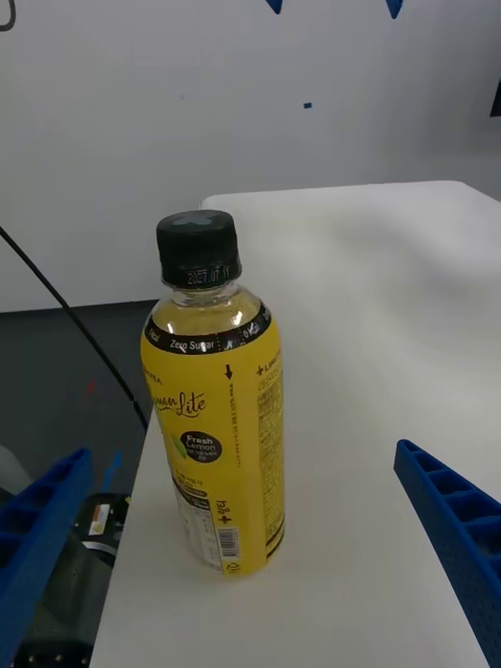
**Question:** Find the true width of the bottle. I need it in centimeters.
**Answer:** 5.7cm

**Question:** What is the depth value of the bottle, in centimeters?
**Answer:** 16.5cm

